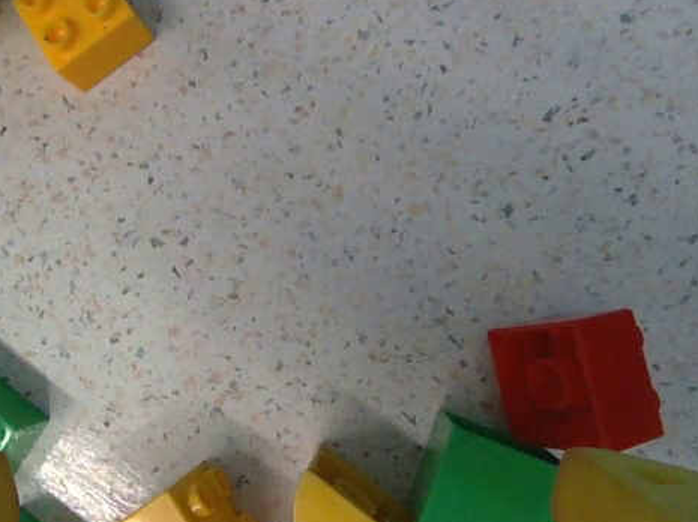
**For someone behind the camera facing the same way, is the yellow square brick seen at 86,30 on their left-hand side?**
yes

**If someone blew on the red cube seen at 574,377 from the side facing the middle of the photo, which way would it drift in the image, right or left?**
right

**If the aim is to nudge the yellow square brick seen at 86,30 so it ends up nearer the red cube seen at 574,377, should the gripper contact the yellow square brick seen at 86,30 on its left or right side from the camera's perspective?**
left

